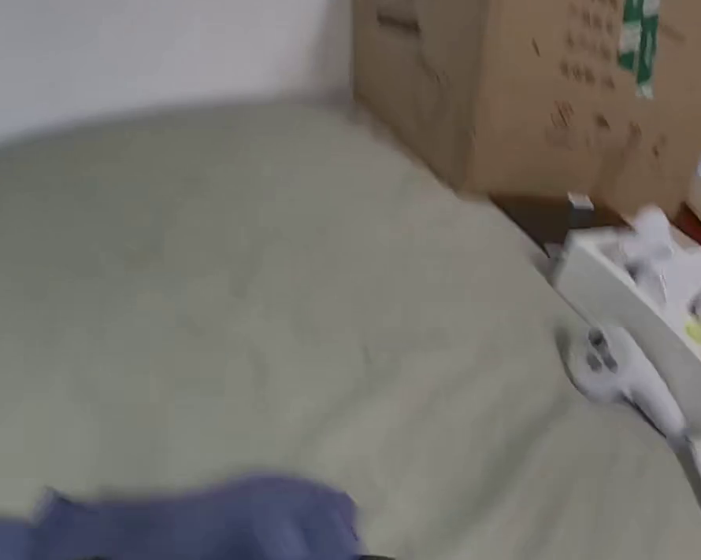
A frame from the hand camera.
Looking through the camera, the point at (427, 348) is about 395 mm away.
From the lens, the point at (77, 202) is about 560 mm away.
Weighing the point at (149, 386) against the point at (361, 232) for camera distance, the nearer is the point at (149, 386).
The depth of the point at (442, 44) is 637 mm.
